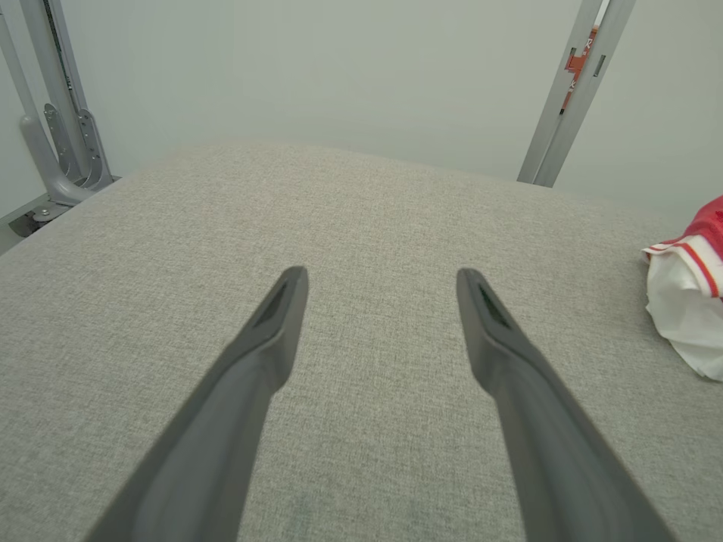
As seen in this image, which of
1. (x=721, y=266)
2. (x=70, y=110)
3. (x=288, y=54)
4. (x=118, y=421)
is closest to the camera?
(x=118, y=421)

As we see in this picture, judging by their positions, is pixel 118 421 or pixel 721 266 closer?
pixel 118 421

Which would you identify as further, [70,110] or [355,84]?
[70,110]

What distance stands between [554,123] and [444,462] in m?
0.69

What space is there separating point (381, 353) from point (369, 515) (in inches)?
3.18

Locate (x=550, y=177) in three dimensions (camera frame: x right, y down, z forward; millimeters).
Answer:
(380, -189, 727)

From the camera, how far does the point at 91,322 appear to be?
8.60 inches

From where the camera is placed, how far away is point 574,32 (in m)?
0.58

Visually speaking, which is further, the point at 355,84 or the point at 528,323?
the point at 355,84

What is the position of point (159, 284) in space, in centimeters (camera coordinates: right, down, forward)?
(-13.3, 0.9, 24.4)

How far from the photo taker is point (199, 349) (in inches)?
8.25

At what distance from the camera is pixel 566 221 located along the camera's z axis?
0.36 m

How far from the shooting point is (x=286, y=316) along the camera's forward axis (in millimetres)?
87

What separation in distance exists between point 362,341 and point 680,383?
0.20 metres

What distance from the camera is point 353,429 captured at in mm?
185

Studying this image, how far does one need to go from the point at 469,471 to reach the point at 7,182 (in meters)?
0.96

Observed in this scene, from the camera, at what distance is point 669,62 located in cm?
57.4

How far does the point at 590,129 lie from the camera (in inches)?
25.99

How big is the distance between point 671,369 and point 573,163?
0.59 metres

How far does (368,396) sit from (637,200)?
2.577ft

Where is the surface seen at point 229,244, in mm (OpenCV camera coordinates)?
(-100, -20, 279)

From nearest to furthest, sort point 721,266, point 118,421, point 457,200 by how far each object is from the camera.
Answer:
point 118,421, point 721,266, point 457,200

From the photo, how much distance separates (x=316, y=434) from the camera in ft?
0.60
